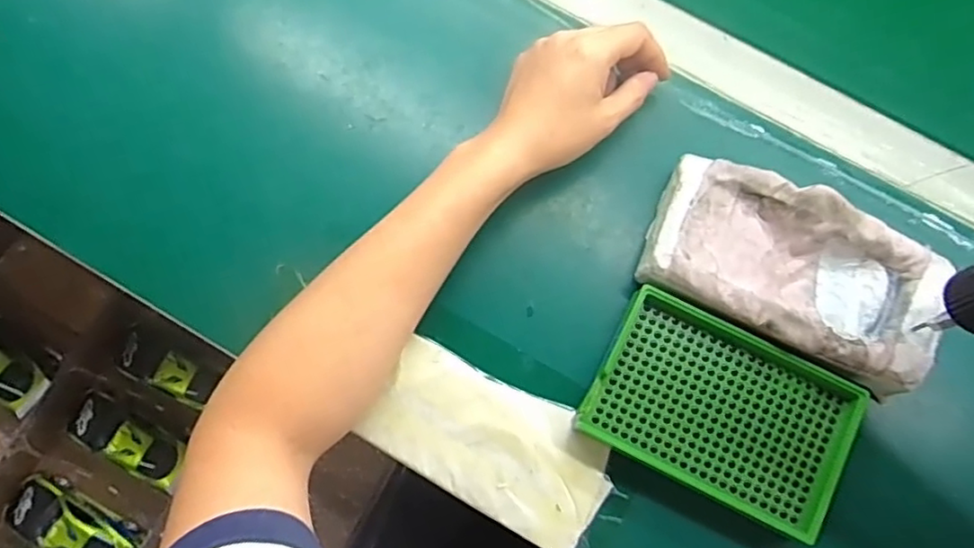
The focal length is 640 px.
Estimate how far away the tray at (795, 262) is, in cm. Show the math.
Edge pixels: (659, 199), (940, 336)
Physical size ~ 18.3 cm
Size in pixels = sqrt((940 - 659)**2 + (336 - 199)**2) = 313 px
Depth = focal length * physical size / size in pixels = 640 * 18.3 / 313 = 37.4 cm
